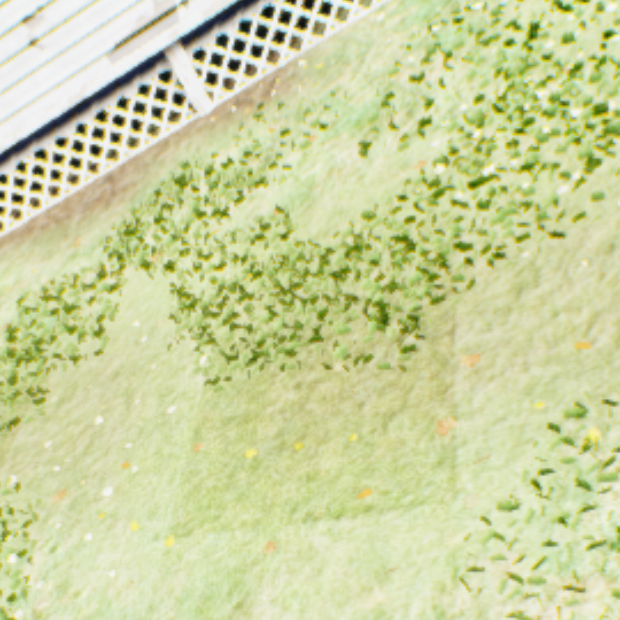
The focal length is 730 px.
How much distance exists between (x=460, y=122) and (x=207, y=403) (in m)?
3.38

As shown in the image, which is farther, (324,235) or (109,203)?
(109,203)

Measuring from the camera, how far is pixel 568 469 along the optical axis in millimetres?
4048

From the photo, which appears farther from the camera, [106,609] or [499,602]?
[106,609]

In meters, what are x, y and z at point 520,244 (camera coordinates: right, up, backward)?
(1.46, 0.39, -5.58)

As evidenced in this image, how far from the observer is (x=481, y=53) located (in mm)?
7803

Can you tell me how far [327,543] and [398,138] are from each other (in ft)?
14.0

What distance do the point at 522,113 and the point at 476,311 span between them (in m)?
2.25

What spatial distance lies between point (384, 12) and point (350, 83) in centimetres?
139

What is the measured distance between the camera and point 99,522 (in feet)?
17.0

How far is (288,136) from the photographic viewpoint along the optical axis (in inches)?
329

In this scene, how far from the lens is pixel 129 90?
9.46 m

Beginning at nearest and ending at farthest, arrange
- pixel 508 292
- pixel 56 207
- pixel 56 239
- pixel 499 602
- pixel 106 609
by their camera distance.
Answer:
pixel 499 602 < pixel 106 609 < pixel 508 292 < pixel 56 239 < pixel 56 207

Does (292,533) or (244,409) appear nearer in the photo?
(292,533)

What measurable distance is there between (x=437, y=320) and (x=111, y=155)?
638 cm

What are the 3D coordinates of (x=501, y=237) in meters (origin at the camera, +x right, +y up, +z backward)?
(1.35, 0.45, -5.67)

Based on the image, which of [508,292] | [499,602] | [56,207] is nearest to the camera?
[499,602]

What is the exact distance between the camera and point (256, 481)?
4.88 m

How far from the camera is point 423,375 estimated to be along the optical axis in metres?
5.00

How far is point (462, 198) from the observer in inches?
246

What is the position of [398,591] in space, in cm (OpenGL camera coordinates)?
(49, -155, -386)

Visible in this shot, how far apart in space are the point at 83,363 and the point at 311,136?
330cm

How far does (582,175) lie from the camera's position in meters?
5.85
